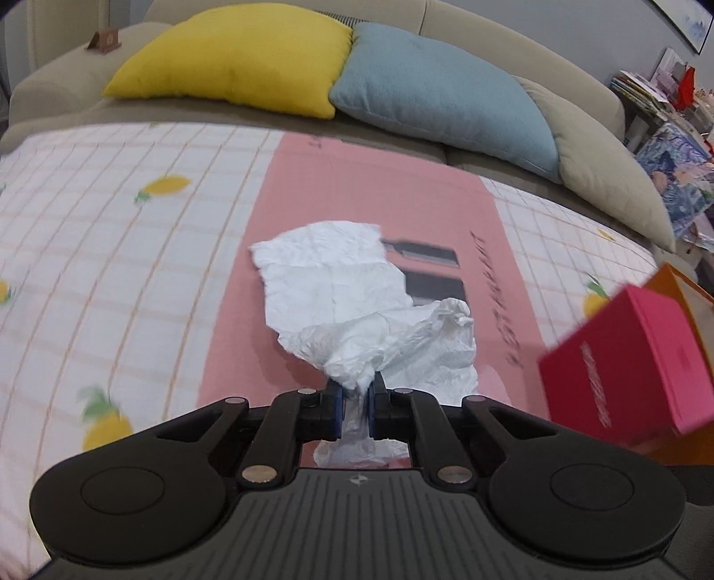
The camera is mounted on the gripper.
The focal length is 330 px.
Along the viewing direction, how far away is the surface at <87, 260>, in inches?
I'd say 8.9 in.
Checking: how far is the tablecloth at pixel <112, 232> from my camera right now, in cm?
Roughly 25.0 cm.
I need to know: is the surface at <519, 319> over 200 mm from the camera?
yes
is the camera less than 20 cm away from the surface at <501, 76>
no
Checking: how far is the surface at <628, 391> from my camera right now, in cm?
Approximately 16.7 cm.
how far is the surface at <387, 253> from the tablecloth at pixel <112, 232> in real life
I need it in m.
Estimated: 0.270 m.
